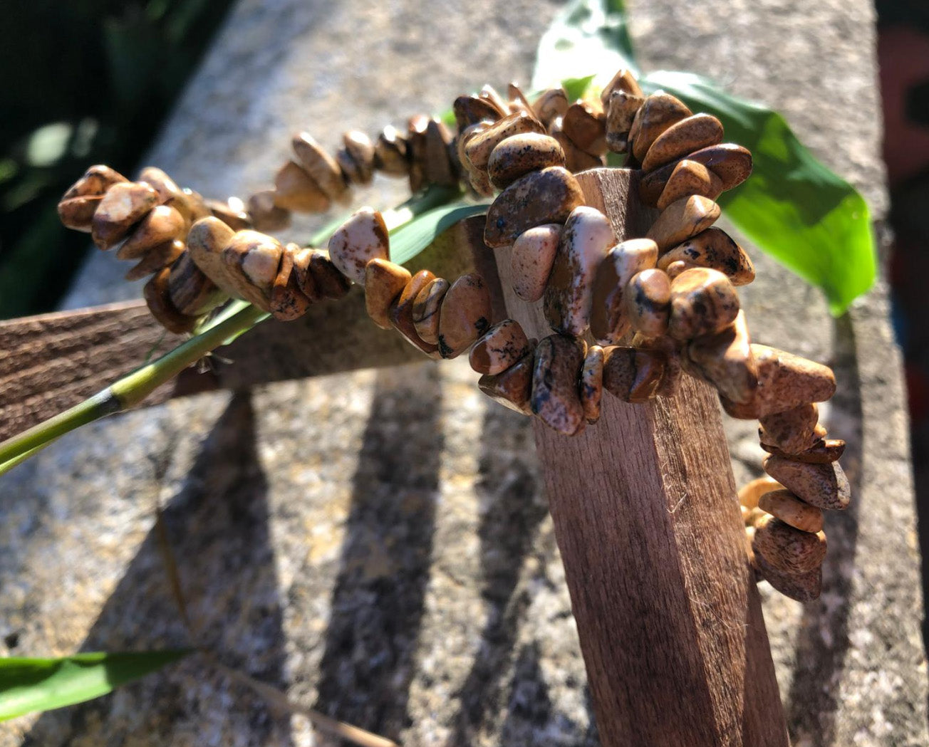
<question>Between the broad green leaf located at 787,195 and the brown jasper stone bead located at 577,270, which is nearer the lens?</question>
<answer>The brown jasper stone bead</answer>
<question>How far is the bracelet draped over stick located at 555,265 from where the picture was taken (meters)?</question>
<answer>0.08 m</answer>
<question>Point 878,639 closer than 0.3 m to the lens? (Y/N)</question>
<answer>Y</answer>
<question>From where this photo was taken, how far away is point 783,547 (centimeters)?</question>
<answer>9 cm</answer>
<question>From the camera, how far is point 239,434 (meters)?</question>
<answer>0.15 m</answer>
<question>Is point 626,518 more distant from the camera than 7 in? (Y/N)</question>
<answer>N</answer>
